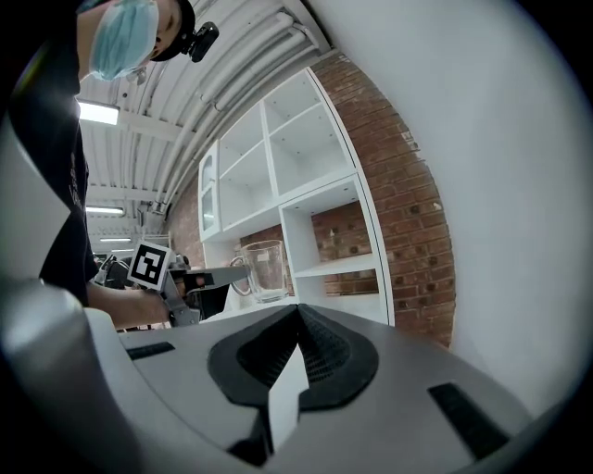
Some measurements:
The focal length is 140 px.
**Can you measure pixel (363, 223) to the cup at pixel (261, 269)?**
0.563 m

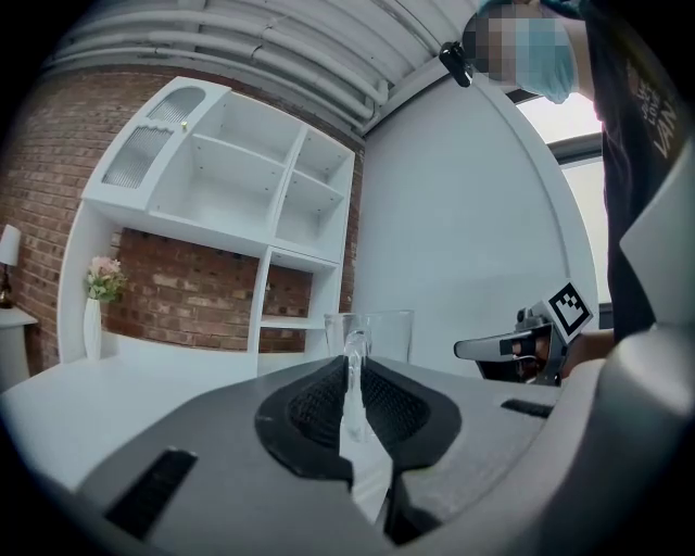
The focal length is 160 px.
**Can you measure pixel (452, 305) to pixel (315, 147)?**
1.032 m

